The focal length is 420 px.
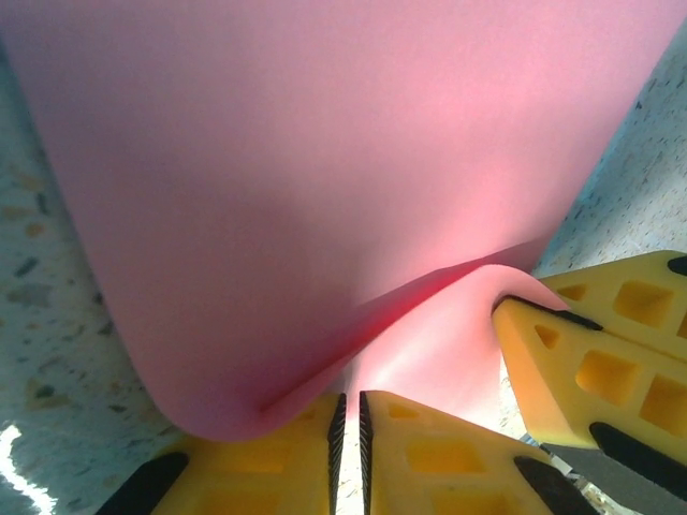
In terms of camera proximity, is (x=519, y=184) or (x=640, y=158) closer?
(x=519, y=184)

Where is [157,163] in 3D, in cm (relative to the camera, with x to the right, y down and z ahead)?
(-1.9, -0.9, 4.2)

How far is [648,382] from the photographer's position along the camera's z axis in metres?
0.088

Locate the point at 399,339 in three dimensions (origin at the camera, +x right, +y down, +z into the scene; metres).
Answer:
(0.012, 0.018, 0.092)

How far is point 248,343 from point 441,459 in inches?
1.47

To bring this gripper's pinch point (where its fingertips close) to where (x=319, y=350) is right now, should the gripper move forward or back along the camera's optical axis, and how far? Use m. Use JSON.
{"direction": "back", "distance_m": 0.017}

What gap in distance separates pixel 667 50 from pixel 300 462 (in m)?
0.119

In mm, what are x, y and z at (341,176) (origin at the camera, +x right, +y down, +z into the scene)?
(0, -11, 57)

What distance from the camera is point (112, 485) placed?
6.5 centimetres

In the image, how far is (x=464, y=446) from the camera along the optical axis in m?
0.067

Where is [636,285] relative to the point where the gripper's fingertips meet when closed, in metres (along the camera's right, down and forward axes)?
(0.070, -0.027, 0.008)

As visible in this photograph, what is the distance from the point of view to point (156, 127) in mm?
40

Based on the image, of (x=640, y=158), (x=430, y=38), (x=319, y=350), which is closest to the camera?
(x=430, y=38)

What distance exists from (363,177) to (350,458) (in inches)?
3.46

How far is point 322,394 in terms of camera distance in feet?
0.277

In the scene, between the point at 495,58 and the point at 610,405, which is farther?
the point at 610,405

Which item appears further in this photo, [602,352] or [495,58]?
[602,352]

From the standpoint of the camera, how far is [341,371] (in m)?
0.083

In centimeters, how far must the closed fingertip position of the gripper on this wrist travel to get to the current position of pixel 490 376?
6.7

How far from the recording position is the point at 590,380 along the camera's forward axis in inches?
3.93

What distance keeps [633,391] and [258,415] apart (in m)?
0.078

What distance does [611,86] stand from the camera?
0.294 ft

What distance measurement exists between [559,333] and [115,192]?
0.097 meters

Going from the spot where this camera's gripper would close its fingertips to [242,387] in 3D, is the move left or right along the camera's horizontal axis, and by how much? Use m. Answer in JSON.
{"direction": "left", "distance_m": 0.018}

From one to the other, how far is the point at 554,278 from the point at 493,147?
5.2cm

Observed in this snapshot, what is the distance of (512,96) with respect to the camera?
0.071m

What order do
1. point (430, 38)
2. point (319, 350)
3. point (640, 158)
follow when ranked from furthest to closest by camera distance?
point (640, 158), point (319, 350), point (430, 38)
